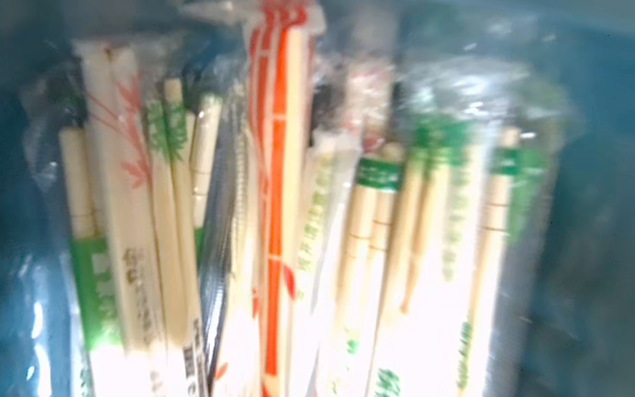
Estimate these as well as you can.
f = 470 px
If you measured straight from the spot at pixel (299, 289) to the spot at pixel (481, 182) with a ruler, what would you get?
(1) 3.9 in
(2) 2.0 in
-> (2)
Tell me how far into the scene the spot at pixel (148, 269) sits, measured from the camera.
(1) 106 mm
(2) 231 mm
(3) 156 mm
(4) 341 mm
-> (1)
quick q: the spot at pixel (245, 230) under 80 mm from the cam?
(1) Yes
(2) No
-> (2)
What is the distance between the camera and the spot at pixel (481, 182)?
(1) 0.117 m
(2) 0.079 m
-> (1)
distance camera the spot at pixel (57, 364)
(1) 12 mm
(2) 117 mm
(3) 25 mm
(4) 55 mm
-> (2)
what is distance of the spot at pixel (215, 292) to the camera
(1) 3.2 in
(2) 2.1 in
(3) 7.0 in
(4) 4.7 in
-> (4)
